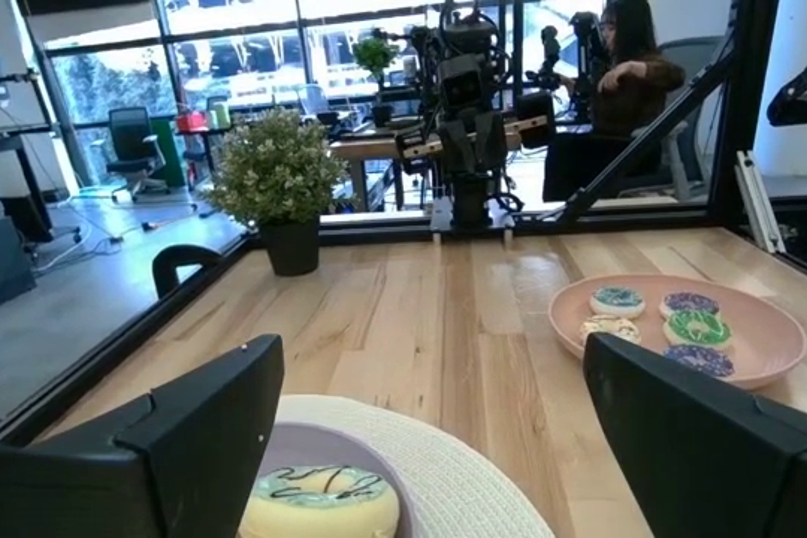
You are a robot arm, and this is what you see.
Along the viewing direction, how far away is the green donut at (697, 328) (cm)? Digits only.
40.0
Which way is the pink plate at (770, 342) from the gripper, left or right?
right
How far to the left or right of where the gripper is pointing is the green donut at (697, 328) (cm)? Digits only. Positive means right.
24.2
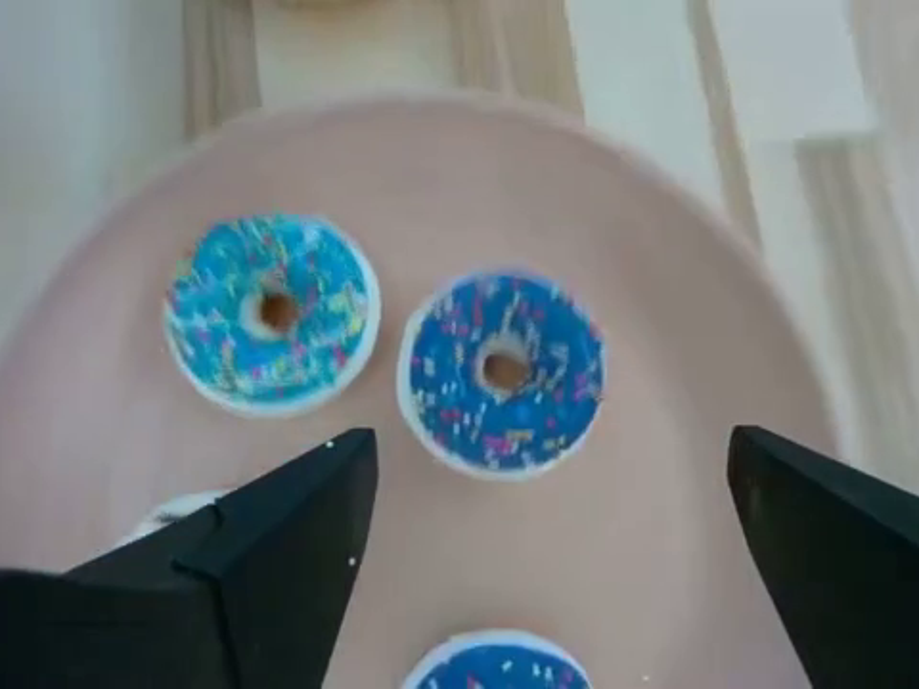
Along the viewing direction, how far away is the pink plate at (588, 555) (cm)? Digits only.
14.0
Which way is the blue sprinkled donut at (270, 360) from the gripper, left or right?
left
How far to the left or right of where the gripper is pointing is the pink plate at (588, 555) (cm)? Digits only. Positive means right.
0.9
